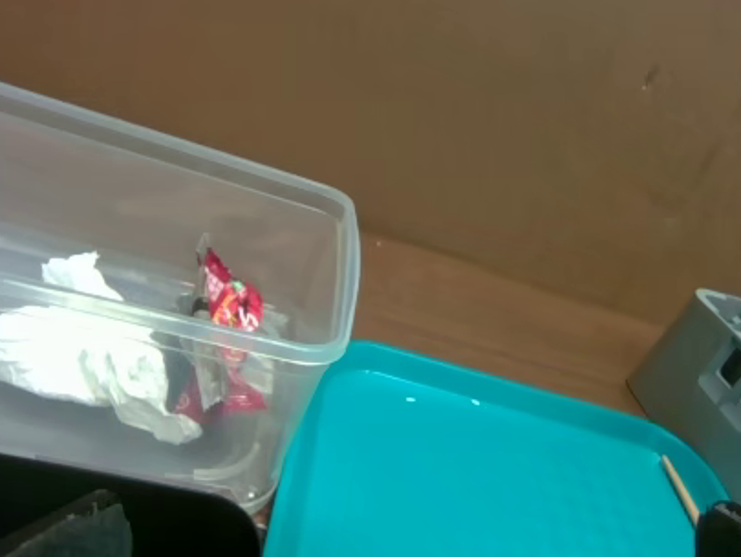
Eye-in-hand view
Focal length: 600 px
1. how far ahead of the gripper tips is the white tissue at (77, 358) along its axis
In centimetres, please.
16.9
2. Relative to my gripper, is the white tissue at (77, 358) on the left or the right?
left
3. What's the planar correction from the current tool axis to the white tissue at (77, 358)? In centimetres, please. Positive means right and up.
[-15.8, -6.8]
